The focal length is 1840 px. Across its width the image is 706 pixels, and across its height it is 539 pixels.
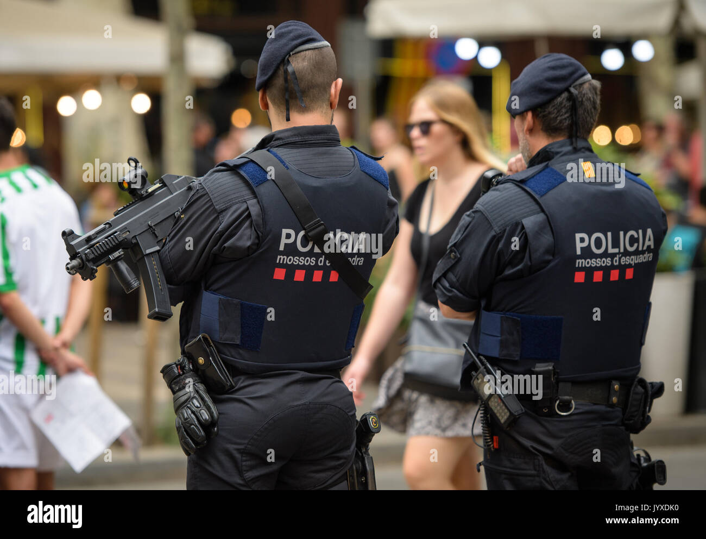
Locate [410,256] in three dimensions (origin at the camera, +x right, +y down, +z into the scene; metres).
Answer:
(0.27, -0.06, 8.65)

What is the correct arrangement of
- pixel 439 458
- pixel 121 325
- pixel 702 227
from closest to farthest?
pixel 439 458
pixel 702 227
pixel 121 325

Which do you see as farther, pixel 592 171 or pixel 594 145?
pixel 594 145

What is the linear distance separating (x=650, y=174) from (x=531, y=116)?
33.6 feet

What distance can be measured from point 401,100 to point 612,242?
2557 centimetres

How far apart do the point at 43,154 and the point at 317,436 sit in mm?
5288

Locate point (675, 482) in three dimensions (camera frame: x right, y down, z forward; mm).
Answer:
(2061, 1358, 11758)

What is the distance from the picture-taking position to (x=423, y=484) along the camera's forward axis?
7.95m

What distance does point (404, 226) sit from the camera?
8719 millimetres

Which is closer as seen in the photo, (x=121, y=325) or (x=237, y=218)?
(x=237, y=218)

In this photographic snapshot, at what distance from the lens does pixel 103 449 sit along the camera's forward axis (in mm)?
8008

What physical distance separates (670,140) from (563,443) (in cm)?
1709

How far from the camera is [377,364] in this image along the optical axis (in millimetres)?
16094

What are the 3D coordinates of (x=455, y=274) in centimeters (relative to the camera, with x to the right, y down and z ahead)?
(34, 2, 601)

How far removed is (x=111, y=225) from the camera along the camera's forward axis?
5.61 m

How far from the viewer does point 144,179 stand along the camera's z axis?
5660 millimetres

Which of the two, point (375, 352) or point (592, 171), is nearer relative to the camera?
point (592, 171)

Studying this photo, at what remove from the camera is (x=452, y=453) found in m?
8.02

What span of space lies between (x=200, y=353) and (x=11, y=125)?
3058 millimetres

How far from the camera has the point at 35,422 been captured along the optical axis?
797 centimetres

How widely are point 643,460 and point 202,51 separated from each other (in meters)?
14.2

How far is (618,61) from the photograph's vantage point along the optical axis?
12.6 m

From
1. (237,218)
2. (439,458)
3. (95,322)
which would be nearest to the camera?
(237,218)
